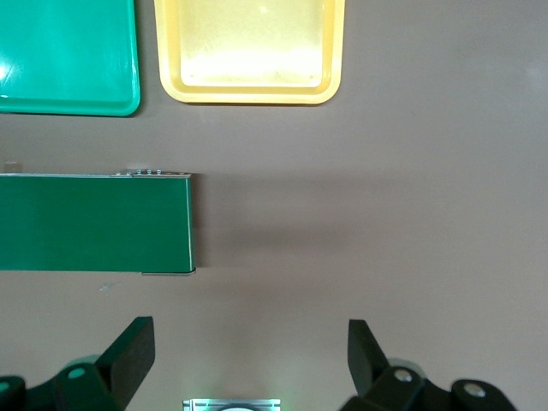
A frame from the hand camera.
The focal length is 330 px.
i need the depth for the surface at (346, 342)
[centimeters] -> 63.5
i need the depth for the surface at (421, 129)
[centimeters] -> 53.3
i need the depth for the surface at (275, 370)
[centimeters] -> 65.0
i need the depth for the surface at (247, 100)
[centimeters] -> 49.9
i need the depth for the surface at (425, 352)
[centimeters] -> 64.4
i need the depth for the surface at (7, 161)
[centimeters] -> 53.6
